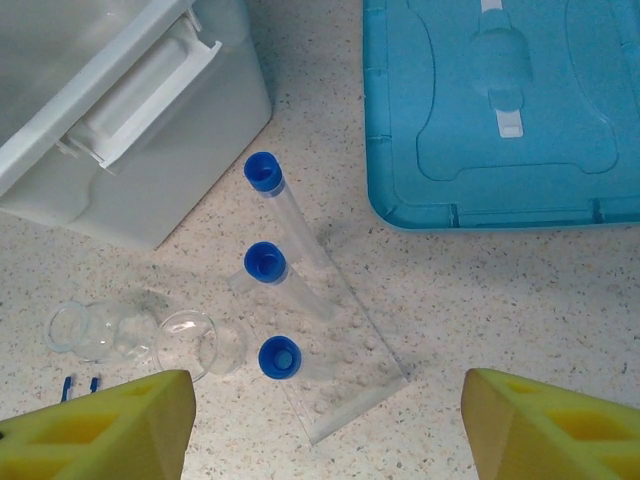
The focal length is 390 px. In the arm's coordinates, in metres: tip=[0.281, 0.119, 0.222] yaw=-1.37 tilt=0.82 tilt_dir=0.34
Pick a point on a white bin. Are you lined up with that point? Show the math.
White bin: pixel (134, 99)
Going straight down, the gripper lands at: (369, 388)
Gap right in the image ≈ -0.121 m
Gap up in the image ≈ 0.157 m
Image right, in the arm's axes = (cos(yaw), sin(yaw)) = (cos(-1.37), sin(-1.37)) = (0.199, -0.980)
Image up, in the arm's axes = (-sin(yaw), cos(yaw)) = (0.980, 0.199)
Move = gap right × image right + gap up × image up = -0.121 × (0.199, -0.980) + 0.157 × (0.980, 0.199) = (0.130, 0.150) m
New position = tip + move = (0.281, 0.119) + (0.130, 0.150) = (0.411, 0.269) m
Distance to move = √(0.130² + 0.150²) = 0.198 m
Lined up (within 0.02 m)? 0.198 ≥ 0.02, so no
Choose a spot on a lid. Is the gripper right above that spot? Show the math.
Lid: pixel (503, 104)
Going straight down, the gripper lands at: (369, 388)
Gap right in the image ≈ 0.126 m
Gap up in the image ≈ 0.229 m
Image right, in the arm's axes = (cos(yaw), sin(yaw)) = (cos(-1.37), sin(-1.37)) = (0.199, -0.980)
Image up, in the arm's axes = (-sin(yaw), cos(yaw)) = (0.980, 0.199)
Move = gap right × image right + gap up × image up = 0.126 × (0.199, -0.980) + 0.229 × (0.980, 0.199) = (0.249, -0.078) m
New position = tip + move = (0.281, 0.119) + (0.249, -0.078) = (0.530, 0.041) m
Distance to move = √(0.249² + (-0.078)²) = 0.261 m
Lined up (within 0.02 m)? 0.261 ≥ 0.02, so no
